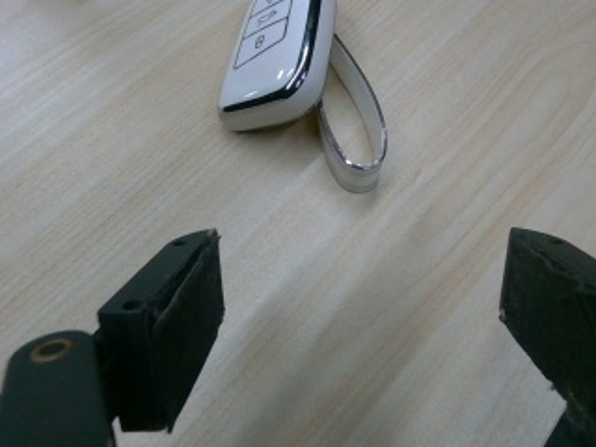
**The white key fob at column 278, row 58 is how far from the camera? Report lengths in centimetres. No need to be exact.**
13

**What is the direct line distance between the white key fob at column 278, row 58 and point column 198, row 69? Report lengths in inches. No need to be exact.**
2

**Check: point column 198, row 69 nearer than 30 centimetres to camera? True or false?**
true

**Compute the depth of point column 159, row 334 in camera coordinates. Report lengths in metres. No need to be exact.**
0.07

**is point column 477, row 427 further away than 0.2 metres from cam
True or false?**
false

